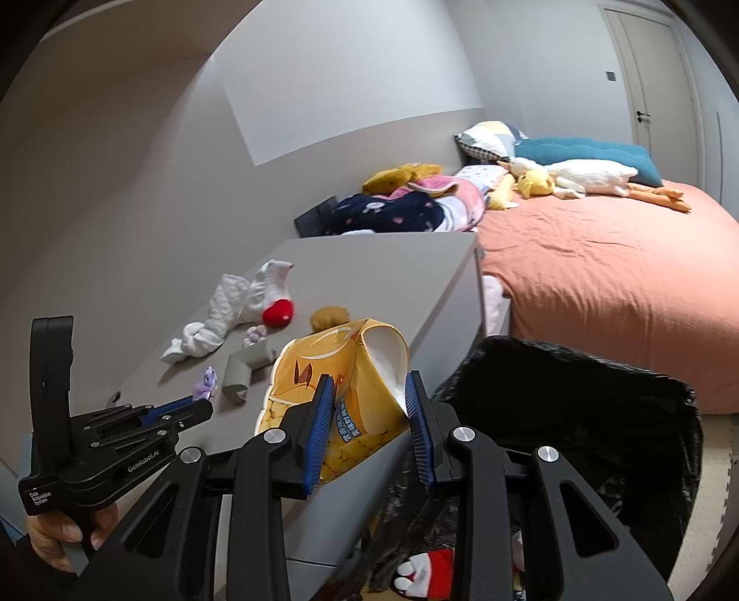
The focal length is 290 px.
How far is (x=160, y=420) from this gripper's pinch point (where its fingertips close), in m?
0.155

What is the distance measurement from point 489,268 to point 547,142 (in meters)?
1.435

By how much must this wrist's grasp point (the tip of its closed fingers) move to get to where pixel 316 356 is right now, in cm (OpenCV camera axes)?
(-2.9, -1.2, 1.7)

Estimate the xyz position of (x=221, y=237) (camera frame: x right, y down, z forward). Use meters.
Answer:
(-0.338, -0.166, 0.565)

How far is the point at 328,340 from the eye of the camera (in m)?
0.151

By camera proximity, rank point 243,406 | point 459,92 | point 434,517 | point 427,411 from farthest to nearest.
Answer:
point 459,92 → point 434,517 → point 243,406 → point 427,411

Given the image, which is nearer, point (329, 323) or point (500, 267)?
point (329, 323)

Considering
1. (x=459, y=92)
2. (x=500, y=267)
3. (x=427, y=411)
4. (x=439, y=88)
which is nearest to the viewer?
(x=427, y=411)

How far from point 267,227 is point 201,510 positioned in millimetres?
698

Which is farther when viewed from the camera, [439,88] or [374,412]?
[439,88]

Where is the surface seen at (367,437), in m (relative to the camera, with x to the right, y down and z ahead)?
(-0.001, 0.050, 0.104)

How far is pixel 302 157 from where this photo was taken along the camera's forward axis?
27.35 inches

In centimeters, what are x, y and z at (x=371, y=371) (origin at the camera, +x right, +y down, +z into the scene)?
(0.0, 2.4, 11.4)

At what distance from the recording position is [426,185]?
0.828m

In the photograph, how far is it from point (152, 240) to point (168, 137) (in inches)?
8.89

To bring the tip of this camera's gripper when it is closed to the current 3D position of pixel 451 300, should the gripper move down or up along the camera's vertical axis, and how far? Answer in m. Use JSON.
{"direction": "up", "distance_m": 0.050}

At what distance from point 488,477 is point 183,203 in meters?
0.652

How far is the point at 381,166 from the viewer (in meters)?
0.970

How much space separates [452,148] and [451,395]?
166.4cm

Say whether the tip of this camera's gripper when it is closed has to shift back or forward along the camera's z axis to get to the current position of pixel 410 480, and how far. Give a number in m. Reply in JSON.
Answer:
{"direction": "forward", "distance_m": 0.108}

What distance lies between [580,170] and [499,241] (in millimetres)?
798

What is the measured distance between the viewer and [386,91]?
937 mm

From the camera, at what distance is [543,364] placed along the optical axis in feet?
0.956

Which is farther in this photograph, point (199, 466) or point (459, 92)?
point (459, 92)

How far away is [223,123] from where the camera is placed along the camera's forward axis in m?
0.490

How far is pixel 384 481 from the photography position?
24.5cm

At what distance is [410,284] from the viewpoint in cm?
36.2
